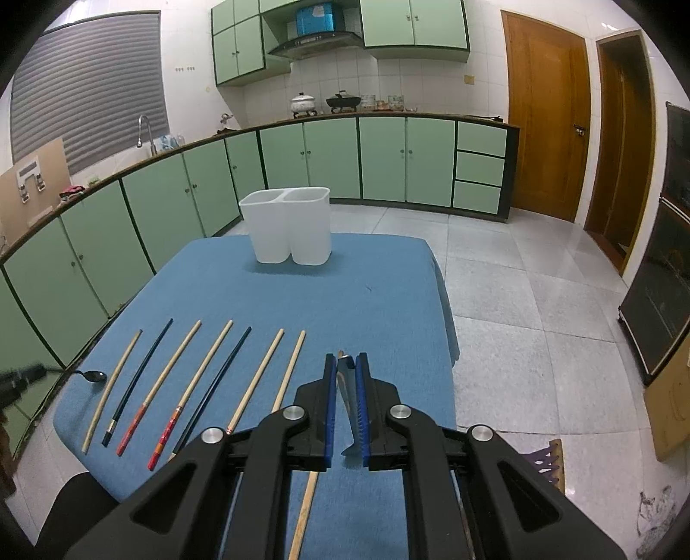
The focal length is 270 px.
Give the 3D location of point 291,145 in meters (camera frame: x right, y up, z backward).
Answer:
(-0.473, 1.294, -2.022)

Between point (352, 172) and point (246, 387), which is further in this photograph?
point (352, 172)

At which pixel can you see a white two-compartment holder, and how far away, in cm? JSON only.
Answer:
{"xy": [286, 231], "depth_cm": 44.0}

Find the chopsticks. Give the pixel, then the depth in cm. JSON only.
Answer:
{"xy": [253, 383], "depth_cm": 27.5}

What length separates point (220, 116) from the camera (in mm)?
2099

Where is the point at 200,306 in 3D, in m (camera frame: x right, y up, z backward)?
(-0.244, -0.022, -0.398)

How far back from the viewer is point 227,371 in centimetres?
29.2

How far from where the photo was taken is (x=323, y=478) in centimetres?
19.3

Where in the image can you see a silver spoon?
(347, 396)

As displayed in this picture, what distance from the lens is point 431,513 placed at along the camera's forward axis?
41mm

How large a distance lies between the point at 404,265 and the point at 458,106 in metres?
2.289

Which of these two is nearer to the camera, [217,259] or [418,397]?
[418,397]

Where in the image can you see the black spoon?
(93,376)

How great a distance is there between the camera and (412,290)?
1.292ft

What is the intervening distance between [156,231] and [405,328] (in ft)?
5.602

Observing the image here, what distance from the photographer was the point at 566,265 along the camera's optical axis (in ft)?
4.292

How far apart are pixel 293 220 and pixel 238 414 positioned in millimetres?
301

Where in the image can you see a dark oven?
(663, 293)

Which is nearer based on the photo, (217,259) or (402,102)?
(217,259)

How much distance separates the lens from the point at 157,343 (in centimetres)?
32.9

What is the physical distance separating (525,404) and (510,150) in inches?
67.30

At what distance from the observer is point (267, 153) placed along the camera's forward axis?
2.137 meters
